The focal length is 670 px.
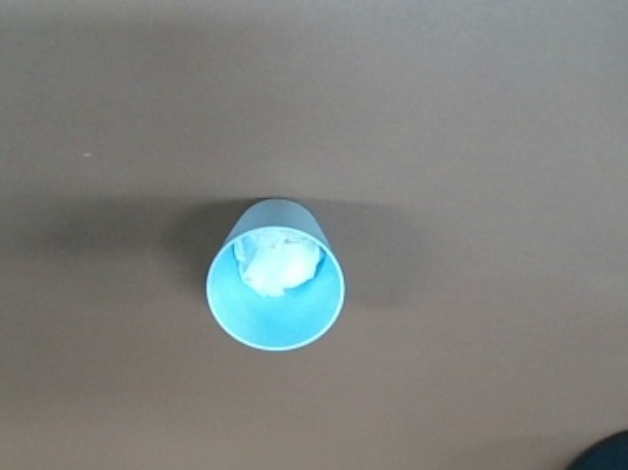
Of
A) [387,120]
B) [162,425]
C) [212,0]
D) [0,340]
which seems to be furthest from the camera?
[162,425]

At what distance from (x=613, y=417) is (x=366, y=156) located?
282 mm

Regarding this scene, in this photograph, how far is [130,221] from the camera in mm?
441

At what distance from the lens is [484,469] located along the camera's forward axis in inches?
20.59

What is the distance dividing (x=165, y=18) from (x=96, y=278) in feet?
0.584

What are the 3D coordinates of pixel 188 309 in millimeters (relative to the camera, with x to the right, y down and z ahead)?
(-88, 52, 466)

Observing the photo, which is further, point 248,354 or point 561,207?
point 248,354

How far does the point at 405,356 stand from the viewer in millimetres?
483

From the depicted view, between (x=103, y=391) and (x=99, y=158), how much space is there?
0.177 m

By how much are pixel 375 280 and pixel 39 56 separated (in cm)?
25.4

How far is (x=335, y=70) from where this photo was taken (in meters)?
0.409

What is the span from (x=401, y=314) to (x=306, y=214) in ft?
0.348

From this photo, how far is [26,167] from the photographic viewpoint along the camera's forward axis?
0.426 metres

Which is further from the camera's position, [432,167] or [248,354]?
[248,354]

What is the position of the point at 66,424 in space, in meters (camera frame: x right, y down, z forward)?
(-0.189, 0.144, 0.499)

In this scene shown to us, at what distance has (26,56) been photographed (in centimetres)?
40.1

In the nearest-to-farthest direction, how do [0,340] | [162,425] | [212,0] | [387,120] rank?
[212,0]
[387,120]
[0,340]
[162,425]

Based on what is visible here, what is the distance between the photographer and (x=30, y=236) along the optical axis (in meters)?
0.443

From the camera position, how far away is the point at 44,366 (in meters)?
0.480

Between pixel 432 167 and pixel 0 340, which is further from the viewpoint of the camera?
pixel 0 340

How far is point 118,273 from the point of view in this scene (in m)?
0.455

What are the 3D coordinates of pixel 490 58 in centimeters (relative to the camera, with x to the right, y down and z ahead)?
(10.5, -10.5, 40.8)

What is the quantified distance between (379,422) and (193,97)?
27.3cm
